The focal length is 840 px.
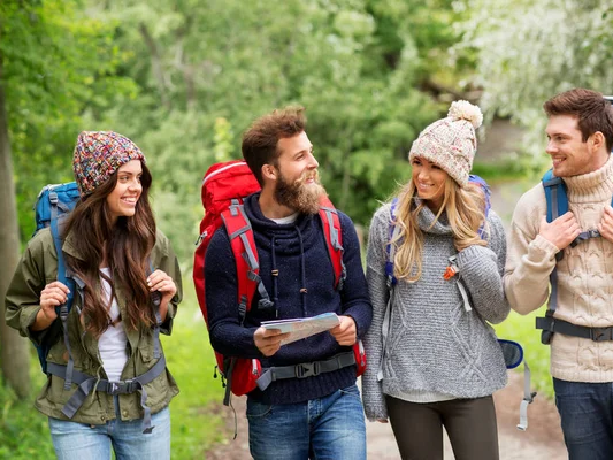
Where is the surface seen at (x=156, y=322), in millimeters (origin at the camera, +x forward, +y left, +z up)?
(3693, 661, -409)

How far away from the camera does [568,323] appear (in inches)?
142

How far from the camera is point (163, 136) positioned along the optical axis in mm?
19567

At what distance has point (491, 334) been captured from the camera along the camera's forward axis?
149 inches

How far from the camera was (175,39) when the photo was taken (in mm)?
20770

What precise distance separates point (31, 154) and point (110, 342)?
7083 millimetres

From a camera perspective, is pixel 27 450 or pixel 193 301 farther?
pixel 193 301

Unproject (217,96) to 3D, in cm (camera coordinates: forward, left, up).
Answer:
(2051, 217, 329)

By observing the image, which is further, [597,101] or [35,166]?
[35,166]

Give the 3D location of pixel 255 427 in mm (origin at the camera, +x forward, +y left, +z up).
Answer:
(3636, 220, -858)

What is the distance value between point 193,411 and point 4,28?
4376 mm

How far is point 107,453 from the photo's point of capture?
3.61 metres

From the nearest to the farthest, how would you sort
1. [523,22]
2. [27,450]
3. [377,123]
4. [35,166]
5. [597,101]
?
[597,101]
[27,450]
[35,166]
[523,22]
[377,123]

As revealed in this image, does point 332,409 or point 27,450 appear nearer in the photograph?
point 332,409

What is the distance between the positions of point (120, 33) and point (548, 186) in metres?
19.4

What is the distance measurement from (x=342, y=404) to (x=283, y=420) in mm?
264

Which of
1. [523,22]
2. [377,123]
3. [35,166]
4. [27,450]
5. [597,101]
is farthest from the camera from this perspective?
[377,123]

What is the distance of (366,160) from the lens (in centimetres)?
2254

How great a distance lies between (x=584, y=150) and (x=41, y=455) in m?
5.16

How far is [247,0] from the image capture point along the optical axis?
19.8 meters

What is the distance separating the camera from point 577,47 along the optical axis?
11810mm

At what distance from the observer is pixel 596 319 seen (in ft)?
11.6

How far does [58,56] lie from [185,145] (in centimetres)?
1056
